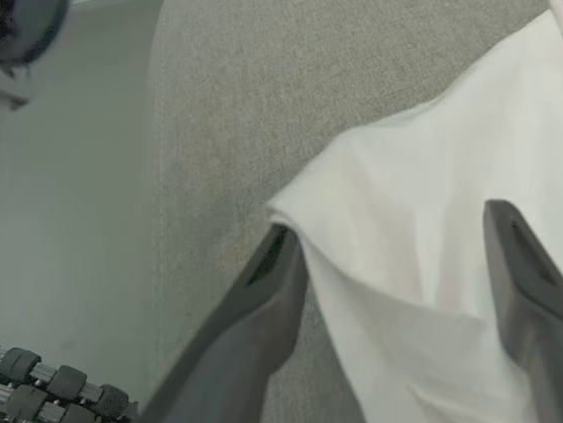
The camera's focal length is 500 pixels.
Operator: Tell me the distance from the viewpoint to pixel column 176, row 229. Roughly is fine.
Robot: Estimated at 20cm.
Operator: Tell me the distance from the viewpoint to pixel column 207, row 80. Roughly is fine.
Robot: Estimated at 25cm.
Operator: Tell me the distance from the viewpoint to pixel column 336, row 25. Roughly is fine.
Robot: Estimated at 25cm.
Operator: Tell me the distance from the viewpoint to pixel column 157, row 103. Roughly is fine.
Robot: Estimated at 25cm.
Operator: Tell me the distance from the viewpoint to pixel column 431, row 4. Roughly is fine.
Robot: Estimated at 25cm.
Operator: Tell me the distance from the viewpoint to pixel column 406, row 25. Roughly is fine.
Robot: Estimated at 24cm.
